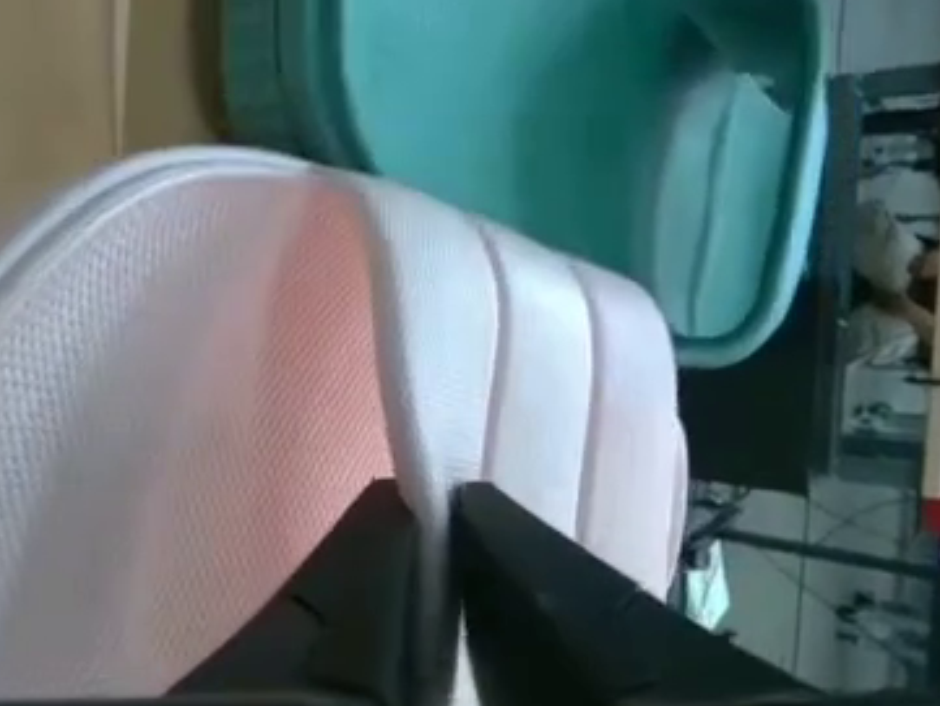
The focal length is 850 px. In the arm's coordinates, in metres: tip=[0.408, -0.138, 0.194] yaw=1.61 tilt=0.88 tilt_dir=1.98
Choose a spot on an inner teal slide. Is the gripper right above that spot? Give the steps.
Inner teal slide: at (470, 58)
Where the gripper would land: (322, 488)
Gap right in the picture ≈ 0.059 m
Gap up in the picture ≈ 0.078 m
Picture right, in the arm's axes = (cos(yaw), sin(yaw)) = (cos(1.61), sin(1.61)) = (-0.039, 0.999)
Picture up, in the arm's axes = (-sin(yaw), cos(yaw)) = (-0.999, -0.039)
Move = gap right · picture right + gap up · picture up = 0.059 · (-0.039, 0.999) + 0.078 · (-0.999, -0.039) = (-0.080, 0.056) m
Target = tip + move = (0.408, -0.138) + (-0.080, 0.056) = (0.328, -0.082) m
Length of the move = √((-0.080)² + 0.056²) = 0.098 m
Lined up (within 0.02 m)? 0.098 ≥ 0.02, so no
